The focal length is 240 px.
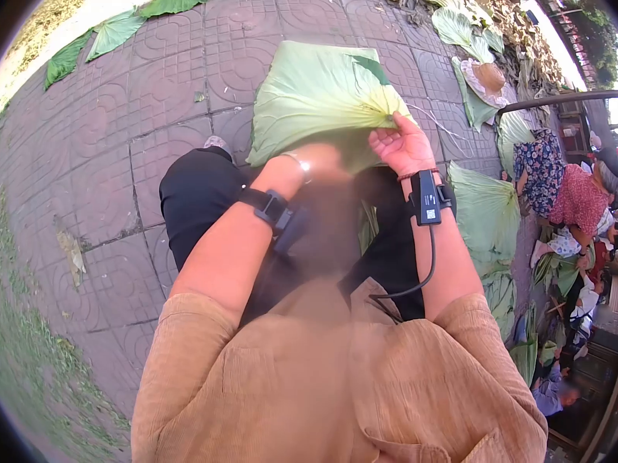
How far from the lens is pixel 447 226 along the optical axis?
11.44 inches

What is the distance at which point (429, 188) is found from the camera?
0.889 ft

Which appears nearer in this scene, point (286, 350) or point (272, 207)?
point (286, 350)

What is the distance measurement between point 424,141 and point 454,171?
2.479 feet

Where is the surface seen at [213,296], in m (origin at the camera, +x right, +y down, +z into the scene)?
(-0.107, 0.072, 0.243)

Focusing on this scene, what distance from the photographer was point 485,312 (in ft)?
0.757

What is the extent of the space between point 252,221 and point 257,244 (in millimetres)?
31

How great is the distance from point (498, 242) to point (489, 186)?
29.1cm

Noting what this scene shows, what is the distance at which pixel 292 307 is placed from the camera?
1.096 feet

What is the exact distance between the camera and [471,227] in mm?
886

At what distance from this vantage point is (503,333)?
121.1 cm

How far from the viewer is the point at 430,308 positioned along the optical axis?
0.301m

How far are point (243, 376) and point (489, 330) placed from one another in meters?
0.272

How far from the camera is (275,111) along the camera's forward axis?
16.70 inches

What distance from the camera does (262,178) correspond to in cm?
28.7

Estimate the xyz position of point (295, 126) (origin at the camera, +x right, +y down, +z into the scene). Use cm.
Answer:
(-2.6, -18.6, 39.3)

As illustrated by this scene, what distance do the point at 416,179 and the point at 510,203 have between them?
98.1 centimetres

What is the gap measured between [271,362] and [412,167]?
314 mm

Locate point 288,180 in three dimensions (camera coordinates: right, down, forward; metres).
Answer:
(-0.024, -0.061, 0.282)
